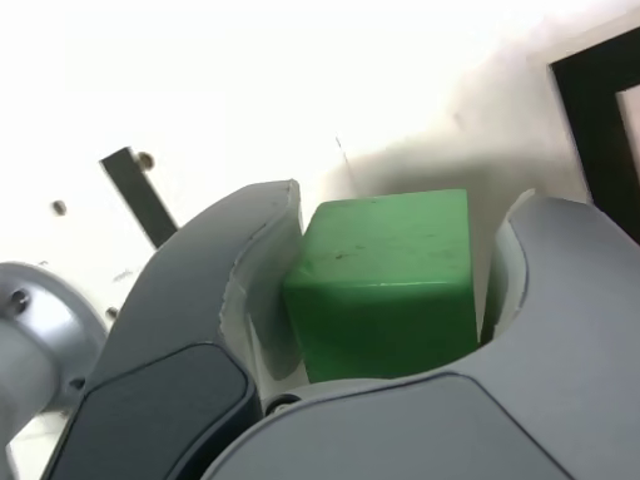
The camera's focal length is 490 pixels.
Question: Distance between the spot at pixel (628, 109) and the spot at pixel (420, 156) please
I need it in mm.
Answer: Roughly 71 mm.

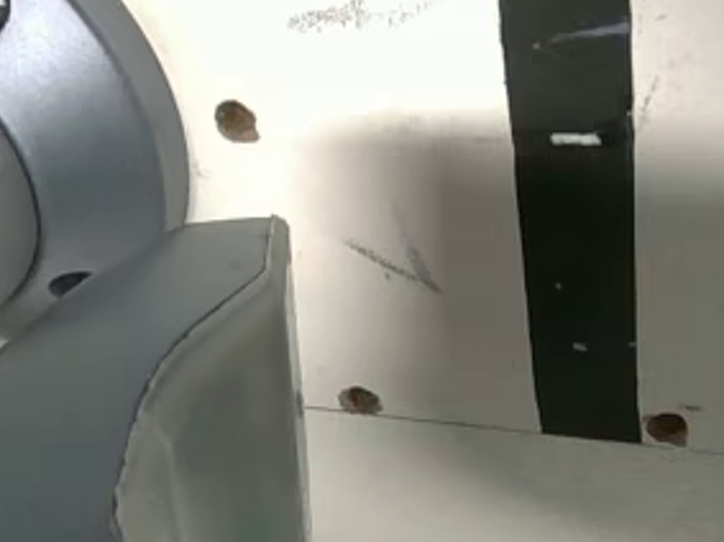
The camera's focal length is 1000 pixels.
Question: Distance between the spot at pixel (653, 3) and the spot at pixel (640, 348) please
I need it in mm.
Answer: Roughly 66 mm.

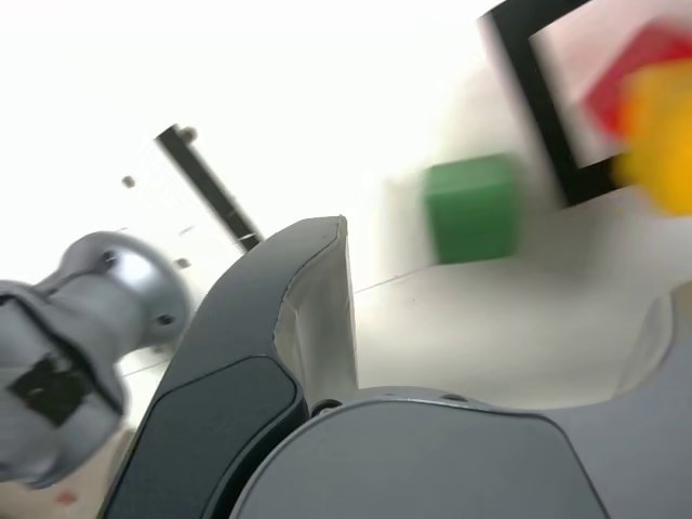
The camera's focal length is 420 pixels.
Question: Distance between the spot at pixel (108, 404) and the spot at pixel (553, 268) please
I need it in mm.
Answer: Roughly 289 mm.

